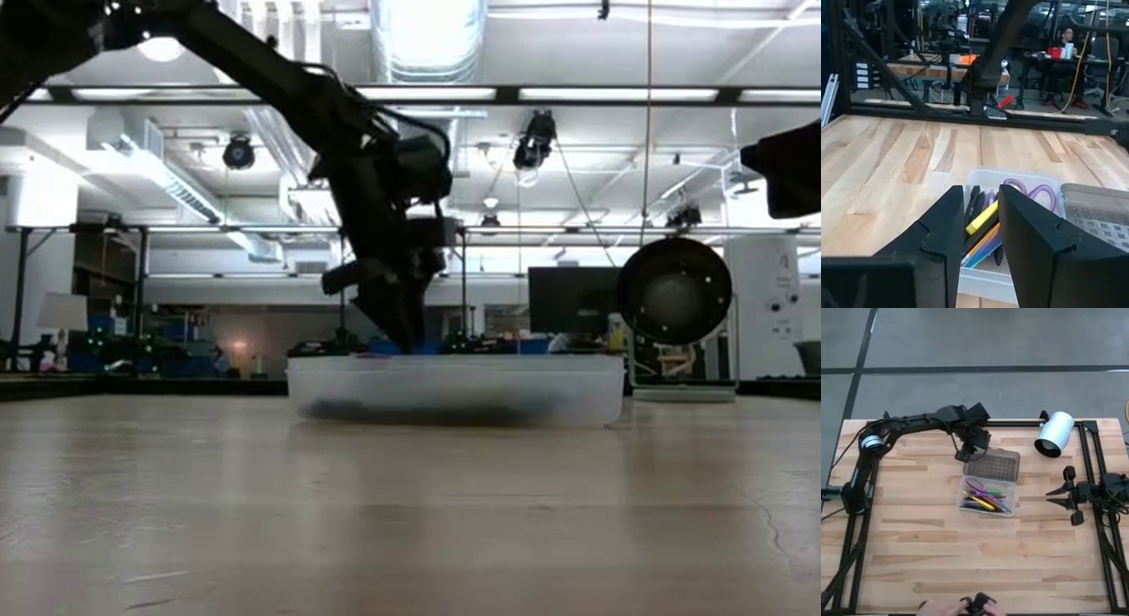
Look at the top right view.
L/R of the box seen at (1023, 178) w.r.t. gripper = Right.
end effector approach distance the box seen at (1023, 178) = 11.3 in.
